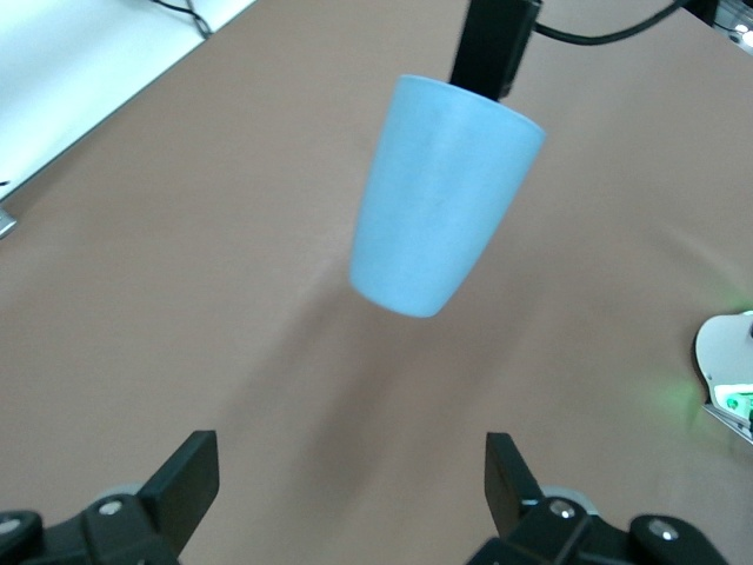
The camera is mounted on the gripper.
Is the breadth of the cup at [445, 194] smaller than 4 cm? Nope.
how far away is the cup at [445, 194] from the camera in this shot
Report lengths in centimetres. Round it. Looks like 28 cm.
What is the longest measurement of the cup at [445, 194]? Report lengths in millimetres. It's about 146 mm long.
